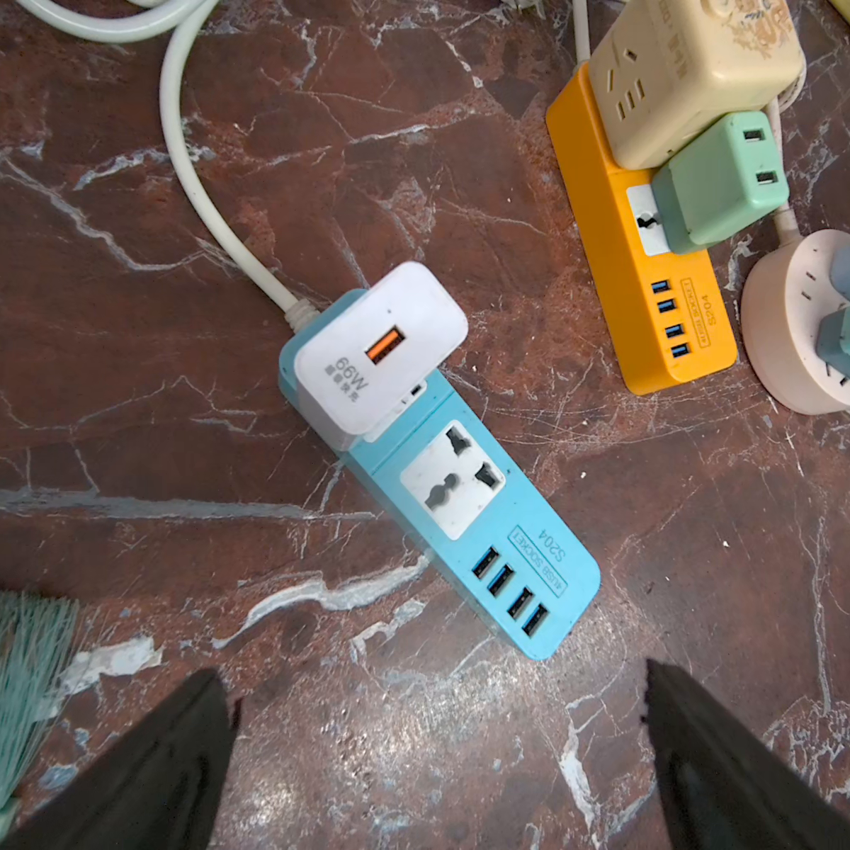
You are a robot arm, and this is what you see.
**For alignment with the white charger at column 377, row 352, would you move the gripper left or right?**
Left

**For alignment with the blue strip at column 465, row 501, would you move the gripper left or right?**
Right

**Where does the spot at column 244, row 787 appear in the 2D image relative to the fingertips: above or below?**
Below

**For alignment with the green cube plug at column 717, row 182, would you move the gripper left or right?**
Right

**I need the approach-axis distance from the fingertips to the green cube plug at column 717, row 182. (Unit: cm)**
Approximately 17.0 cm

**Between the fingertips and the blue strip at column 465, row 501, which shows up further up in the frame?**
The blue strip at column 465, row 501

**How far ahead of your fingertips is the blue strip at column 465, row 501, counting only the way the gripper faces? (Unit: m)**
Approximately 0.096 m

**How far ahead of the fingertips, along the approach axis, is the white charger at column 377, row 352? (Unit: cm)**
Approximately 6.8 cm

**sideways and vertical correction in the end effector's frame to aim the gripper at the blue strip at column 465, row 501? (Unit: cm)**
1.2 cm to the right, 2.5 cm down

